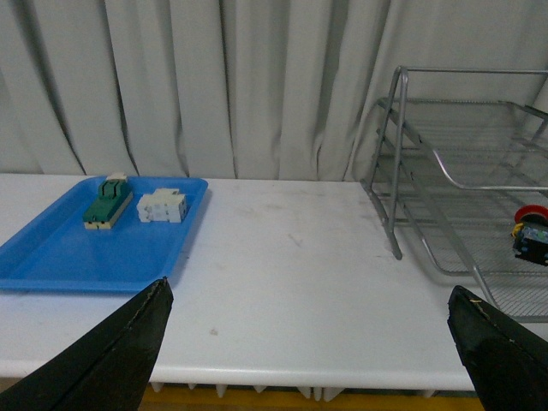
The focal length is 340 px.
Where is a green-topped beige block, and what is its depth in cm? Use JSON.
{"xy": [108, 202], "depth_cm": 60.8}
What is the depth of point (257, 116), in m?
0.667
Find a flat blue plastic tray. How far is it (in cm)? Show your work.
Pixel: (60, 252)
Opposite edges: (17, 233), (187, 236)
Apparent size = √((187 - 17)² + (236 - 233)²) = 170 px
Real size ≈ 26.0 cm
Distance from the camera = focal length · real size / apparent size = 340 · 26.0 / 170 = 52.0 cm
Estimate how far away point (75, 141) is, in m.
0.706
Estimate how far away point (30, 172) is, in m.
0.759
